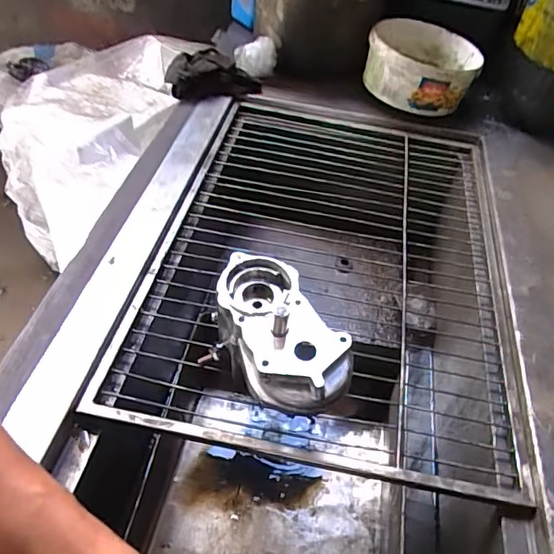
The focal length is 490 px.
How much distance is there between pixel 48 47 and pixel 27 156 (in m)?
0.69

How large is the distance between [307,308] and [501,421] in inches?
9.83

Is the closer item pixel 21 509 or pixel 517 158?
pixel 21 509

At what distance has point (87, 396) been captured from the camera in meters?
0.47

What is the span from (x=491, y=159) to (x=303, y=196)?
35.5cm

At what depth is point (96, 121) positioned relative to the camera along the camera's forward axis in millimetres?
1054

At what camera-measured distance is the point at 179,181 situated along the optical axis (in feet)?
2.34

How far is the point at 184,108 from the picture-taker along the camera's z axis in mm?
850

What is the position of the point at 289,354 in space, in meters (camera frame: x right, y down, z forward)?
(0.011, 0.066, 0.414)

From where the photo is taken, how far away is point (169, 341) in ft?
1.78

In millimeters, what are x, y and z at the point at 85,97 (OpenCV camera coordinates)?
(-431, -404, 1127)

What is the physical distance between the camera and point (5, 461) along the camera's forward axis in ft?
1.04

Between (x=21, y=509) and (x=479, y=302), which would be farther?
(x=479, y=302)

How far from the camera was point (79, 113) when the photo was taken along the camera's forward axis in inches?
42.39

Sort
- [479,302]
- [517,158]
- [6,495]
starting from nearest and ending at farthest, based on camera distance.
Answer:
[6,495]
[479,302]
[517,158]

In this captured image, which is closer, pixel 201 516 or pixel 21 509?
pixel 21 509

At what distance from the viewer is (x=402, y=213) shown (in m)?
0.72

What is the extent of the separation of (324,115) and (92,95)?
0.60 m

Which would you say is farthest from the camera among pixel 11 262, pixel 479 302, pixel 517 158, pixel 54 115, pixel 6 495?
pixel 11 262

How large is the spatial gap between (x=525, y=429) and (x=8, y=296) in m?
1.75

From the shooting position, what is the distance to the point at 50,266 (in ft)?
6.02

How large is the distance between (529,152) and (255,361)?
0.69m

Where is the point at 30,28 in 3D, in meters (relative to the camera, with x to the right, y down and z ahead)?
(-0.754, -0.759, 1.539)
